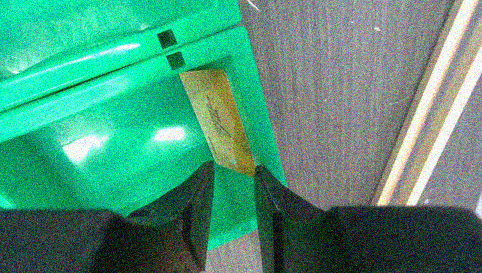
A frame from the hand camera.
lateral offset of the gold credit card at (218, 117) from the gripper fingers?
left 1.0 cm
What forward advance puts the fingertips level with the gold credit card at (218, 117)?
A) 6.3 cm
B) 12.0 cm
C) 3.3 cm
C
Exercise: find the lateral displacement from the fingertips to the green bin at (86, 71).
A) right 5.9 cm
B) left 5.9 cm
B
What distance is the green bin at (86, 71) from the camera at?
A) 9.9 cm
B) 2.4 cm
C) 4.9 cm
A
